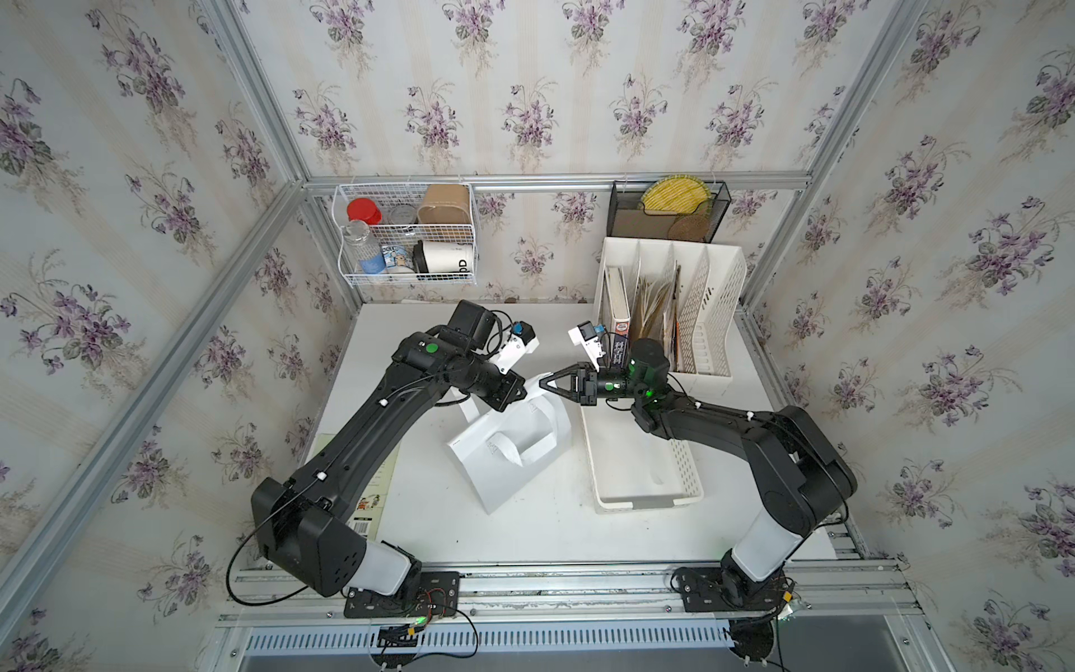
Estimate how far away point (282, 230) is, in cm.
85.6
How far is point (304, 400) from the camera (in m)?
0.991
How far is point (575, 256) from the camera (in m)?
1.151
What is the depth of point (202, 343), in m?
0.652
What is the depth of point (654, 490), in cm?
86.9
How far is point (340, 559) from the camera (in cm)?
42.6
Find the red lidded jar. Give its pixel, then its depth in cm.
(360, 208), 93.2 cm
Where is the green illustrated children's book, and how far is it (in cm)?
(370, 499), 85.6 cm
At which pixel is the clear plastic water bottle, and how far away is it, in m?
(366, 250), 0.932 m
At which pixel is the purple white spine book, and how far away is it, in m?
(617, 290), 0.908 m
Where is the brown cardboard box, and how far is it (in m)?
(442, 204), 0.888 m
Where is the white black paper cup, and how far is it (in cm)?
(428, 257), 92.8 cm
